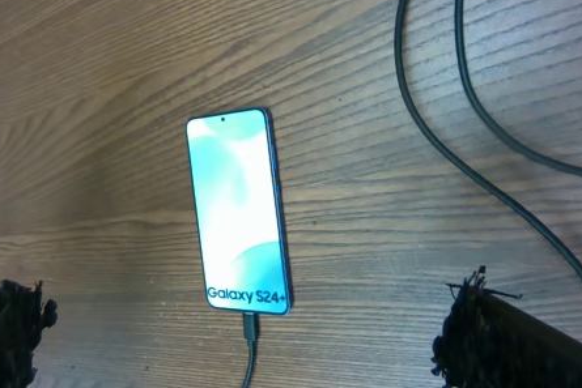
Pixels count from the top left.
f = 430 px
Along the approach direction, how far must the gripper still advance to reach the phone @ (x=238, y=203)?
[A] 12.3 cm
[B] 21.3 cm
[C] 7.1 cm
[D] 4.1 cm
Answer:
B
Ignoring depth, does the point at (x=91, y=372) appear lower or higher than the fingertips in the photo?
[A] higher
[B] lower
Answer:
B
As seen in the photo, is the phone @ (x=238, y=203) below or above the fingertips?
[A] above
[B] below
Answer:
A
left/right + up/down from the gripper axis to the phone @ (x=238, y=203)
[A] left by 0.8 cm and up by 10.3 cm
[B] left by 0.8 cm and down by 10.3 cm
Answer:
B
